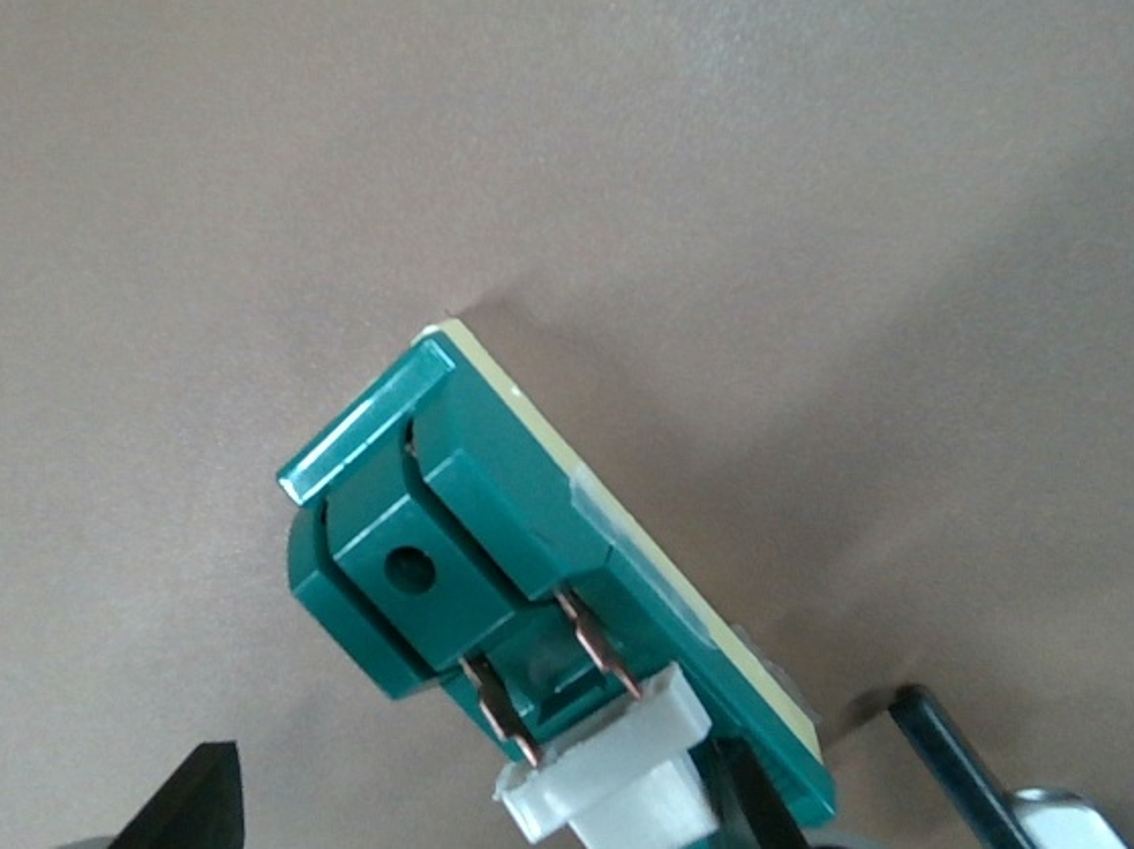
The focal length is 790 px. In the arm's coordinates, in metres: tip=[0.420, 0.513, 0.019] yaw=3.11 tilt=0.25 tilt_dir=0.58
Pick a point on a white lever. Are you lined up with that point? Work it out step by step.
White lever: at (633, 801)
Going straight down, the gripper lands at: (496, 699)
Offset right in the picture ≈ 0.035 m
Offset up in the picture ≈ 0.011 m, after correcting for the viewing angle (in raw pixels, the point is below the landing spot)
Picture right, in the arm's axes = (cos(yaw), sin(yaw)) = (cos(3.11), sin(3.11)) = (-1.000, 0.032)
Picture up, in the arm's axes = (-sin(yaw), cos(yaw)) = (-0.032, -1.000)
Move = offset right × picture right + offset up × picture up = 0.035 × (-1.000, 0.032) + 0.011 × (-0.032, -1.000) = (-0.035, -0.010) m
Target = tip + move = (0.420, 0.513) + (-0.035, -0.010) = (0.385, 0.503) m
Length of the move = √((-0.035)² + (-0.010)²) = 0.036 m
Lined up (within 0.02 m)? 0.036 ≥ 0.02, so no
